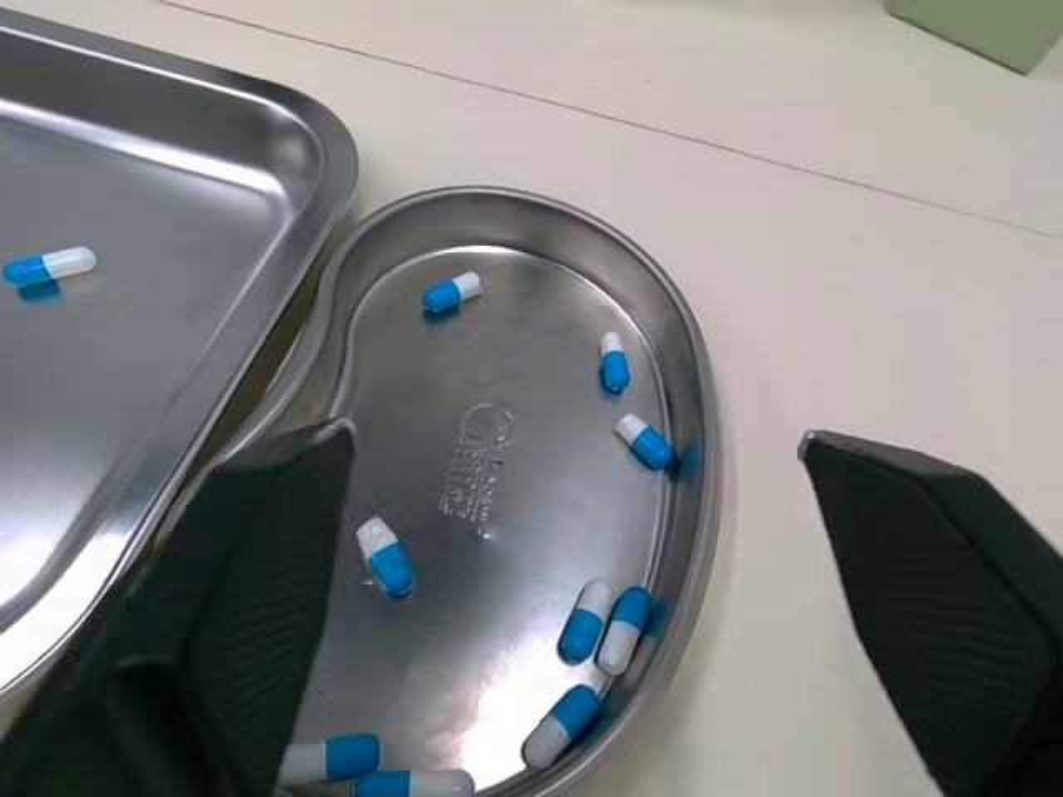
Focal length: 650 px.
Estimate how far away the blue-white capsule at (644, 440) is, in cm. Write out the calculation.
Actual size: about 1.9 cm
Endpoints: (622, 418), (668, 464)
Apparent size = sqrt((668 - 622)^2 + (464 - 418)^2) = 65 px
Depth = focal length * actual size / apparent size = 650 * 1.9 / 65 = 19.0 cm
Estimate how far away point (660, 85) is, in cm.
30.0
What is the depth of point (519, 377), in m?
0.206
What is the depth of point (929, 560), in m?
0.070
